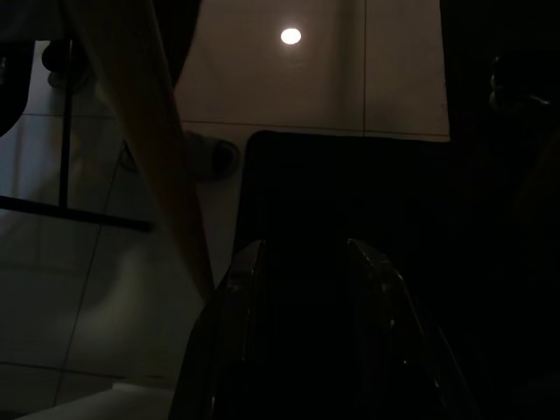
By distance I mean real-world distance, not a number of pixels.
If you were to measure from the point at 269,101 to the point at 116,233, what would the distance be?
459mm

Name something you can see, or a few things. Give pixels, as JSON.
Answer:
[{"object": "wooden table leg", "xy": [143, 131]}]

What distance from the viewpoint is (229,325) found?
0.071m

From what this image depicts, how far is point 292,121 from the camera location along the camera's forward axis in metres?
0.804

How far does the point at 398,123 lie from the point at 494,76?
8.04 inches

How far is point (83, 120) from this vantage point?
2.843 ft

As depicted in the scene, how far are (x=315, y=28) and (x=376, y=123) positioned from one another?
1.028 feet

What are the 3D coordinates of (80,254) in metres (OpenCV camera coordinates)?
(-0.433, 0.092, 0.751)

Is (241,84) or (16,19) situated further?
(241,84)

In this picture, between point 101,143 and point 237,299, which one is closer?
point 237,299

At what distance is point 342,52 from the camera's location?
2.804 feet

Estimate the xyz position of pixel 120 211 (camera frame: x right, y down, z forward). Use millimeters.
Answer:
(-359, -1, 779)

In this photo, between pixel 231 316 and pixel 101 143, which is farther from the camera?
pixel 101 143

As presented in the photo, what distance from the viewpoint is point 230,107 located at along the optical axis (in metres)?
0.826

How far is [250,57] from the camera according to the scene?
867 mm

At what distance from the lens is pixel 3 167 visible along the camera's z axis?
2.742 feet

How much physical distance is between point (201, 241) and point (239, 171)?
1.218 feet

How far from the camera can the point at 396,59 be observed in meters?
0.839
